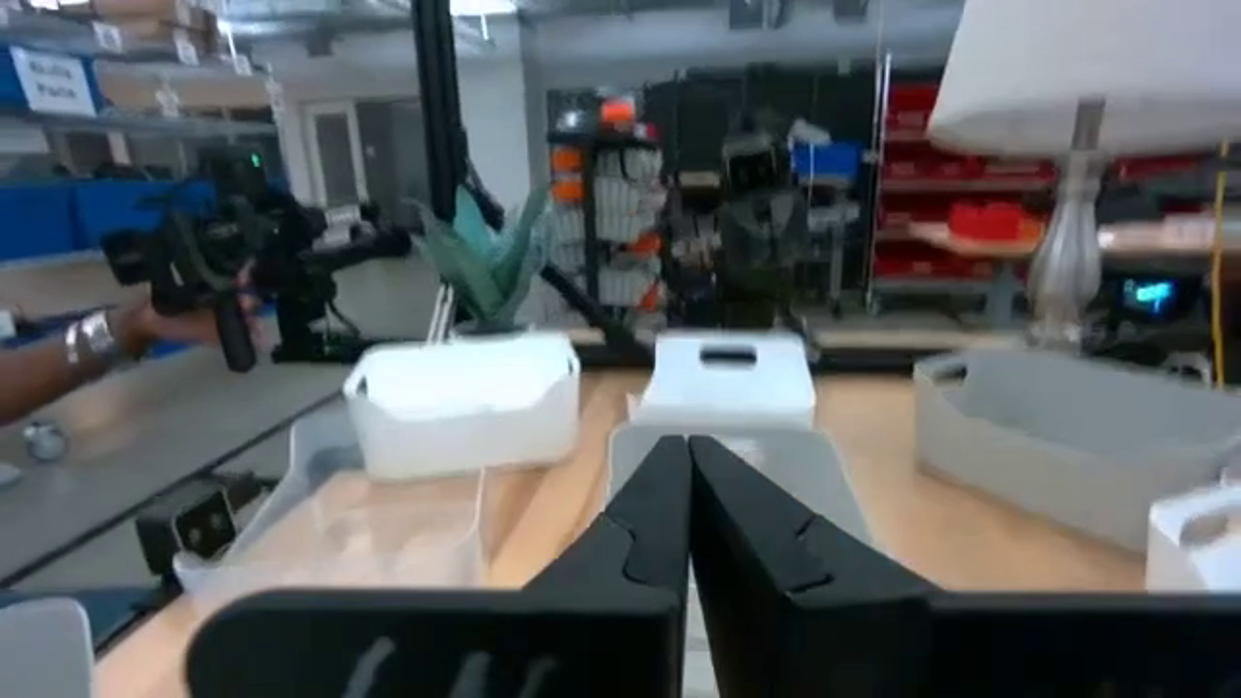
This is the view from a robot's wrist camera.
Prompt: I need the width of the white basket at x=489, y=371. Measure in cm. Digits only.
Response: 17.8

Prompt: How far from the camera would you say the white basket at x=489, y=371 is, in cm? Digits only.
Response: 60.5

